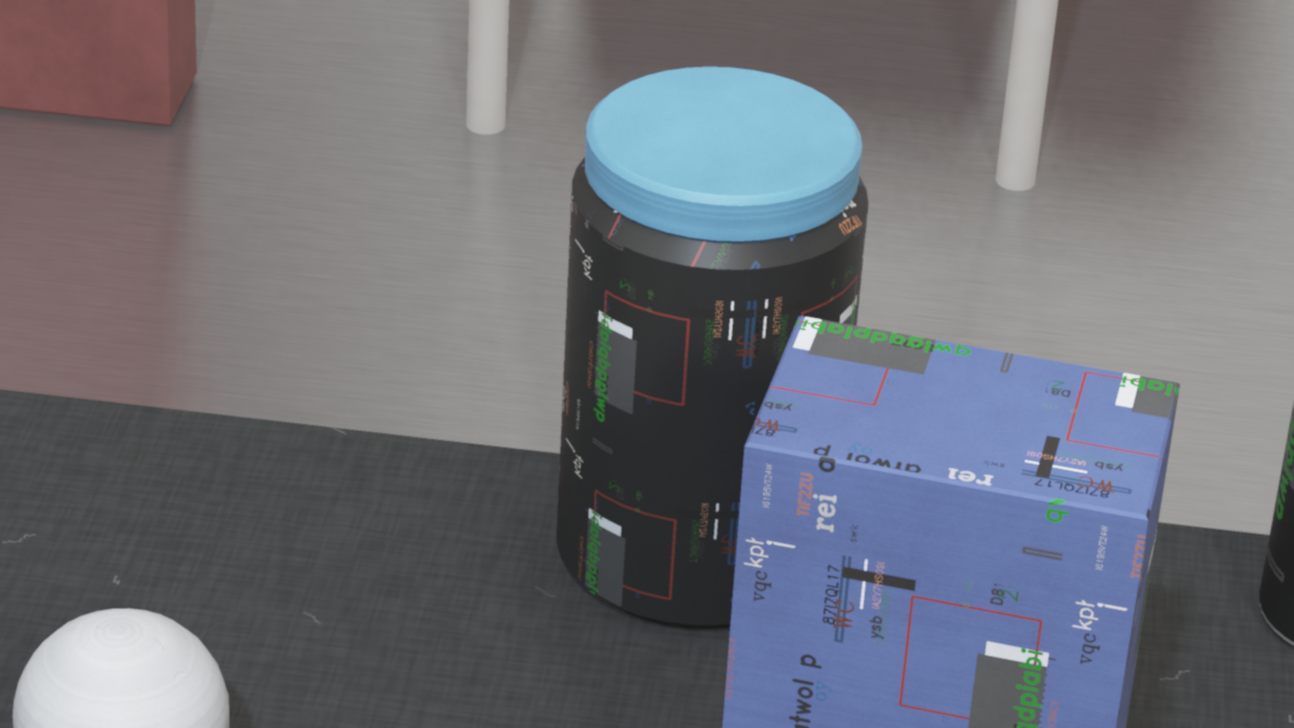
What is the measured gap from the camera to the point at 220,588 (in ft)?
3.367

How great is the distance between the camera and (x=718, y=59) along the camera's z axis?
262.5 cm

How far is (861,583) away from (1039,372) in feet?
0.224

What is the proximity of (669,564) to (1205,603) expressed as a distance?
0.165 m

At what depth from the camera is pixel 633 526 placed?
39.37 inches

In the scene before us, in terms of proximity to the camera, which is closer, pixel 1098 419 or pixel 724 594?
pixel 1098 419

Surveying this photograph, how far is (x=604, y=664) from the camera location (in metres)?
1.005

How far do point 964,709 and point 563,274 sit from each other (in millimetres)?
1537

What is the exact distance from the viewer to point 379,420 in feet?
7.219

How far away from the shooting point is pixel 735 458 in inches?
38.66

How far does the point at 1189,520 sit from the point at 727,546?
119.6 centimetres

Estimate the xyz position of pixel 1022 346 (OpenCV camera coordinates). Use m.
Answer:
(0.247, -0.011, 2.310)

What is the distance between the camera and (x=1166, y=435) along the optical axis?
2.692 feet

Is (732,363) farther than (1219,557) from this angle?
No

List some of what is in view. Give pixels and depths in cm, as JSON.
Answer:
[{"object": "jar", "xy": [691, 318], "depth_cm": 95.7}]

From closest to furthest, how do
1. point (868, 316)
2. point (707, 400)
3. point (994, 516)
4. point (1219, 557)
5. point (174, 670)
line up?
1. point (994, 516)
2. point (174, 670)
3. point (707, 400)
4. point (1219, 557)
5. point (868, 316)

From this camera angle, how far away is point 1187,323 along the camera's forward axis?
2.344 metres

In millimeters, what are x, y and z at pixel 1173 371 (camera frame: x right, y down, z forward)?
(343, 5, 2294)
